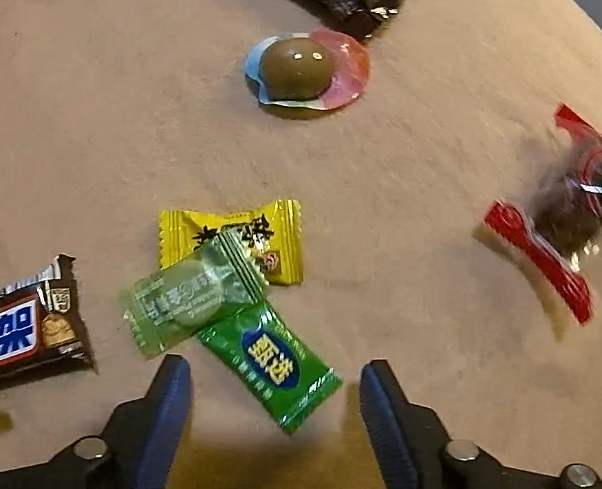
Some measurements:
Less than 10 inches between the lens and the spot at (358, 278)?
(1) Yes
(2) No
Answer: (1)
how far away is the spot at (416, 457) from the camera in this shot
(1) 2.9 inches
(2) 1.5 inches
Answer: (1)
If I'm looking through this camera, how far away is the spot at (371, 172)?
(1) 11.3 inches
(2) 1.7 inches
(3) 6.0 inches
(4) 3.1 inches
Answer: (3)
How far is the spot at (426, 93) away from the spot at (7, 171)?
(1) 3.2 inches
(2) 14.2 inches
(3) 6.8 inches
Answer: (3)
